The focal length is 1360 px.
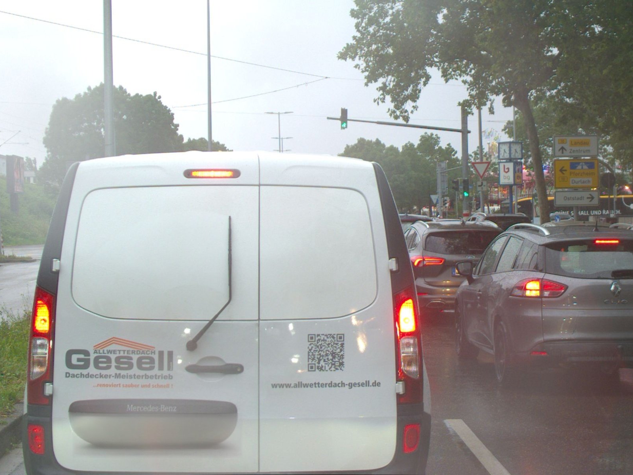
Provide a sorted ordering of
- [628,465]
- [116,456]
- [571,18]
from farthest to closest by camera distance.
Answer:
[571,18], [628,465], [116,456]

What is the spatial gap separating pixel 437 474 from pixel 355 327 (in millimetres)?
668

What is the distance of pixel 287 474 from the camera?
5.45 meters

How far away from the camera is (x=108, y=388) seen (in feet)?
18.0

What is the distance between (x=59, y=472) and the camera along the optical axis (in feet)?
18.0

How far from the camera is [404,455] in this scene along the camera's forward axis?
551 centimetres

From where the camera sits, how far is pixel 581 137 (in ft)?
143

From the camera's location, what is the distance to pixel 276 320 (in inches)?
216

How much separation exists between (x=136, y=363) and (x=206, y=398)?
316 mm

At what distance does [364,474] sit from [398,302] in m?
0.71

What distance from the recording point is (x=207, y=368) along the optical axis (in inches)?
215

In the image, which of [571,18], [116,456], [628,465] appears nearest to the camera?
[116,456]

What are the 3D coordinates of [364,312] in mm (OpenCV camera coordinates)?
(193, 303, 5511)

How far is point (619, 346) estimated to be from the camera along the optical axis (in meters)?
11.3

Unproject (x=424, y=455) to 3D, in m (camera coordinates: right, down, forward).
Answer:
(0.44, 0.88, 5.50)

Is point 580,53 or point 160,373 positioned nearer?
point 160,373

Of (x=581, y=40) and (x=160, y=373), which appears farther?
(x=581, y=40)

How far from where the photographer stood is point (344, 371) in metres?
5.48

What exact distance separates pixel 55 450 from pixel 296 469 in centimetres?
99

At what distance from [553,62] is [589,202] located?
6.74 metres

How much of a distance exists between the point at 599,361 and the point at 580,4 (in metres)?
27.5

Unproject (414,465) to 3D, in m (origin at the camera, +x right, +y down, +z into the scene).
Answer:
(0.40, 0.92, 5.53)
